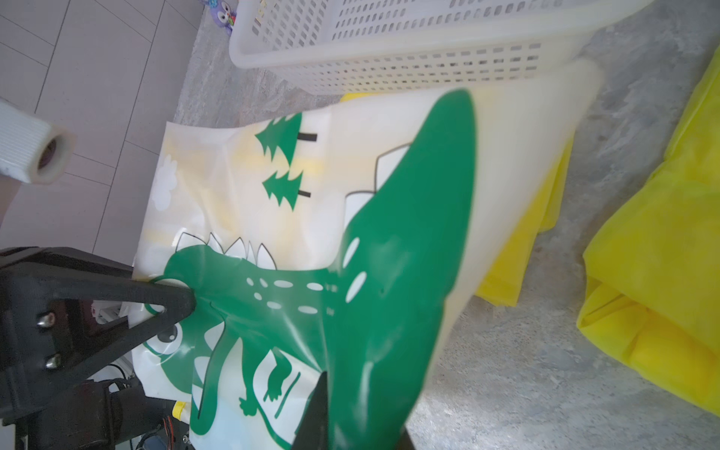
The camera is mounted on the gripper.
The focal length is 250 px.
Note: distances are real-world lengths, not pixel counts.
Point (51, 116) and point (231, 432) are 0.656 m apart.
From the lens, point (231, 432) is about 0.155 m away.
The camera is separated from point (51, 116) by 0.466 m.
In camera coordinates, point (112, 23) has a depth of 0.518 m.
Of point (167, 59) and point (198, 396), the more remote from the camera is point (167, 59).
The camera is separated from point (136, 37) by 0.554 m.
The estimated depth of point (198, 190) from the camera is 0.157 m.
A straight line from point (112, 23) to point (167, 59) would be 0.102 m long.
